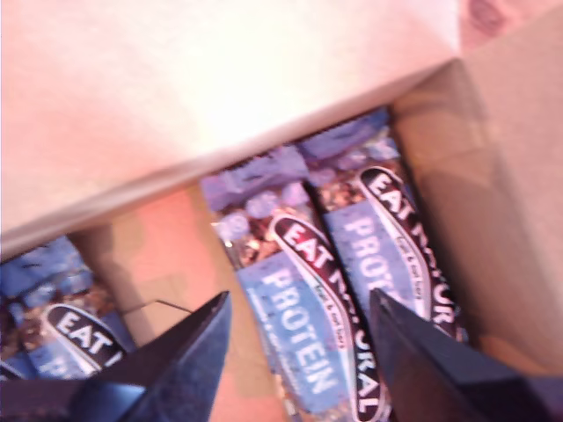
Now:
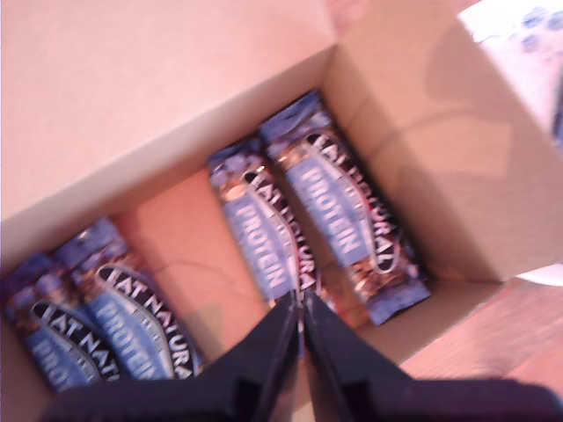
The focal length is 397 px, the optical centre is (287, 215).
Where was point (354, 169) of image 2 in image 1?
[419, 227]
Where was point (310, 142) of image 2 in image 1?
[366, 181]
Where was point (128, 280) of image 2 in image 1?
[87, 329]
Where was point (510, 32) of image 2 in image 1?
out of view
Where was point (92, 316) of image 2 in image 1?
[33, 370]
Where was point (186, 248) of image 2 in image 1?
[171, 284]
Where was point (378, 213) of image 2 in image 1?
[442, 292]
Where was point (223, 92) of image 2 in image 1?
[266, 114]
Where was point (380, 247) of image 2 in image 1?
hidden
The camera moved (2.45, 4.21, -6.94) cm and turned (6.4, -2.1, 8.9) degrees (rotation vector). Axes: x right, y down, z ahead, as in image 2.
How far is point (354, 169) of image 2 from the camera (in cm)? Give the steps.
In image 1: (419, 227)
Lens distortion: small
Without the rotation = (419, 227) rotated by (-6.4, 2.1, -8.9) degrees = (440, 250)
Parallax in x = 440 - 354 = 86 px
Pixels from centre = 440 - 287 = 153 px
Depth = (focal length * move right - pixels from centre * move ahead) / parallax = (397 * 2.45 - 153 * (-6.94)) / 86 = (972.65 - (-1061.82)) / 86 = 2034.47 / 86 = 23.7 cm
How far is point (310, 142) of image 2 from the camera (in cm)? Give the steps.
In image 1: (366, 181)
Lens distortion: small
Without the rotation = (366, 181) rotated by (-6.4, 2.1, -8.9) degrees = (378, 212)
Parallax in y = 212 - 142 = 70 px
Pixels from centre = 212 - 215 = -3 px
Depth = (focal length * move down - pixels from centre * move ahead) / parallax = (397 * 4.21 - (-3) * (-6.94)) / 70 = (1671.37 - 20.82) / 70 = 1650.55 / 70 = 23.6 cm
